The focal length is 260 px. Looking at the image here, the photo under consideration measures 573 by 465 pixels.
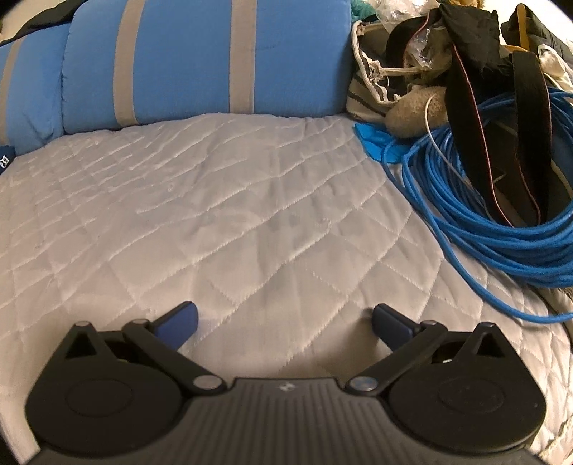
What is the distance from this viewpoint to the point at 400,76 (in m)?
0.344

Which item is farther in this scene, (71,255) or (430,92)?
(430,92)

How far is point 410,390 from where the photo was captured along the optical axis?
0.163ft

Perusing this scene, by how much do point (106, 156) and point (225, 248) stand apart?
0.301 metres

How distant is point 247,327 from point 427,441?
0.121 m

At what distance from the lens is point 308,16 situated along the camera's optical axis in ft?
1.117

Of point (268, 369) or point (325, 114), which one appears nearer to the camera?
point (268, 369)

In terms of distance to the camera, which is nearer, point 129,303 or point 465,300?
point 129,303

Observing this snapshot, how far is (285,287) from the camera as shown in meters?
0.167

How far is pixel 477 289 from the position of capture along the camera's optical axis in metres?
0.171

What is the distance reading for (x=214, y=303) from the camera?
0.506ft

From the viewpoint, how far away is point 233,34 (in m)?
0.346

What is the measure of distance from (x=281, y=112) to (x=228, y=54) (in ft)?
0.470

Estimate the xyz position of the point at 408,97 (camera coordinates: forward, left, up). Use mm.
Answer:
(329, -186, 216)

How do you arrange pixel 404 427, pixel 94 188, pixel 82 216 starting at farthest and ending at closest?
pixel 94 188
pixel 82 216
pixel 404 427

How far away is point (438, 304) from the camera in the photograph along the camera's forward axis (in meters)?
0.163

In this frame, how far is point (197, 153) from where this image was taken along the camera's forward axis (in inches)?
12.03

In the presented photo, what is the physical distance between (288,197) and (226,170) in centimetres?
7.8

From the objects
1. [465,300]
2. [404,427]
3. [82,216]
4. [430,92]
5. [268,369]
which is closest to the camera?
[404,427]

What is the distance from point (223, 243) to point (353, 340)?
4.39 inches

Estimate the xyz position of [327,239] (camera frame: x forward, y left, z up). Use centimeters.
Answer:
(20.3, -3.3, 0.1)

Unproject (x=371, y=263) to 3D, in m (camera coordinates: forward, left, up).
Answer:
(0.189, -0.064, -0.016)

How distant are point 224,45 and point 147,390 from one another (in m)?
0.479
